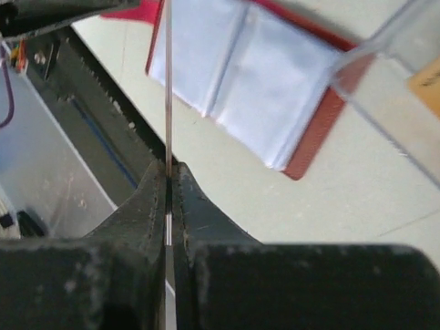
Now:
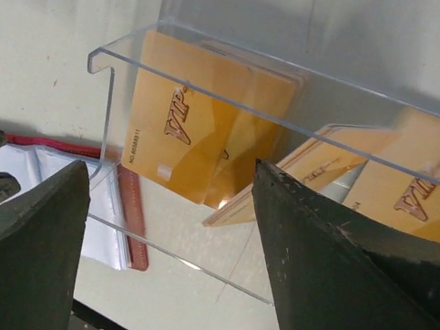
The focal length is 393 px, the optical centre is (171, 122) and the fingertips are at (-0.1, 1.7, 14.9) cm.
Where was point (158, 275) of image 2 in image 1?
[308, 191]
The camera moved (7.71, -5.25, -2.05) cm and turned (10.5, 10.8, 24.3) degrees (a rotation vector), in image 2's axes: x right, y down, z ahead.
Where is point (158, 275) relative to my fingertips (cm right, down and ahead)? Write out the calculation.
In image 1: (308, 191)
Lens distortion: small
With the camera's turn undone = (308, 191) rotated by (-10.5, -10.8, -24.3) degrees = (265, 213)
Parallax in x = 265 - 158 = 107 px
Pixels from centre = 265 - 171 = 94 px
Depth = (focal length * move right - pixels from centre * move ahead) / parallax = (393 * 7.71 - 94 * (-2.05)) / 107 = (3030.03 - (-192.7)) / 107 = 3222.73 / 107 = 30.1 cm
Right of the camera = (x - centre x) * depth / focal length = (158 - 171) * 30.1 / 393 = -1.0 cm
Down from the camera = (y - centre y) * depth / focal length = (275 - 122) * 30.1 / 393 = 11.7 cm
Offset = (right, down, depth) - fingertips = (-1.0, 11.7, 30.1) - (-0.1, 1.7, 14.9) = (-0.9, 10.0, 15.2) cm
Between the fingers? no
